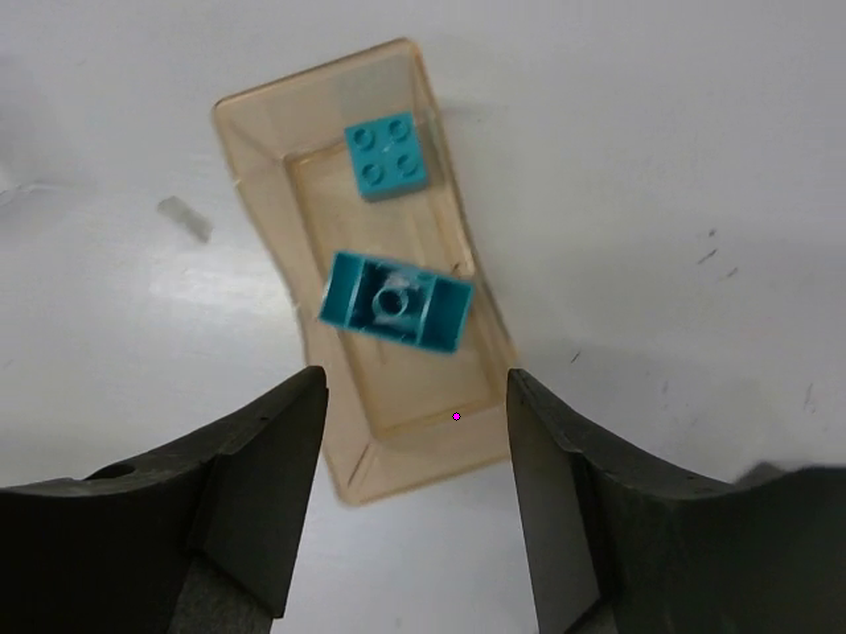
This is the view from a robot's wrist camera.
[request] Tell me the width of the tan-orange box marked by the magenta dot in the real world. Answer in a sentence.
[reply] A gripper closing on the tan-orange box marked by the magenta dot needs an opening of about 3.6 inches.
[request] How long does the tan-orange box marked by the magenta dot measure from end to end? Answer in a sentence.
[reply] Tip to tip, the tan-orange box marked by the magenta dot measures about 6.8 inches.
